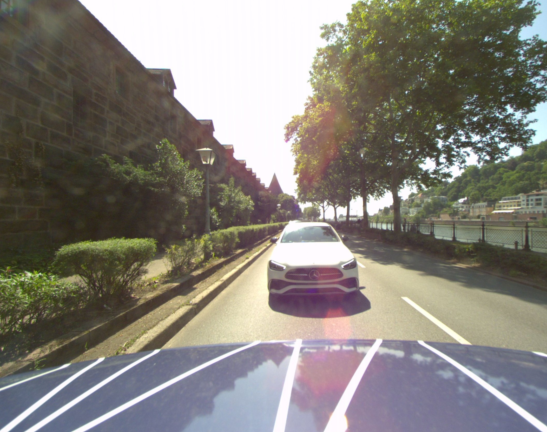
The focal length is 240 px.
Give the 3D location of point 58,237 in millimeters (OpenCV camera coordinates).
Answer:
(-6822, 721, 8462)

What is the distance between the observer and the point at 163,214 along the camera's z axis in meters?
11.2

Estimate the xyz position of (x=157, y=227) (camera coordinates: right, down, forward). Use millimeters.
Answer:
(-4819, 526, 10690)

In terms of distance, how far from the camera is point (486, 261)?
264 inches

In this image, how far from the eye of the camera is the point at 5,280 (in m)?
5.74

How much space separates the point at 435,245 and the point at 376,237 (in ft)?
27.1

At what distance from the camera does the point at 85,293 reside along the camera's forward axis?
3.41 meters

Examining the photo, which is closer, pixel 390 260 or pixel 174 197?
pixel 390 260

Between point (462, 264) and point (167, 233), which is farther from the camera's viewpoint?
point (167, 233)

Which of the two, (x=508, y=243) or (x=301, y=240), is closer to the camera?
(x=301, y=240)

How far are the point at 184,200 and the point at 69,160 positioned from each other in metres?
4.75

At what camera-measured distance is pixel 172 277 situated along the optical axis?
5584 millimetres

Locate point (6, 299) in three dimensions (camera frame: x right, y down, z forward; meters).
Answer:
(-2.50, 0.80, 2.54)

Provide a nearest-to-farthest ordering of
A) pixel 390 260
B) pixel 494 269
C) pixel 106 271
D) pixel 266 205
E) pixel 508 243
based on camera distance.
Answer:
pixel 106 271 < pixel 494 269 < pixel 390 260 < pixel 508 243 < pixel 266 205

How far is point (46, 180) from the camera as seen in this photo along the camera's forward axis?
7.85 meters

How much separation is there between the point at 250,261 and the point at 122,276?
18.1 ft

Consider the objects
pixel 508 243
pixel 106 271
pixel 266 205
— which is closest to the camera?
pixel 106 271

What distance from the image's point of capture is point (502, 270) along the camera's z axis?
6.18 metres

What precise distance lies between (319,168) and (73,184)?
30714 mm

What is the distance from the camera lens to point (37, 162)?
7926 mm

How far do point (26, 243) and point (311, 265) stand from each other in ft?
27.4

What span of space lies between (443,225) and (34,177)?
20.3 m

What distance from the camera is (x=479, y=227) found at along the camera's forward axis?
12050 millimetres
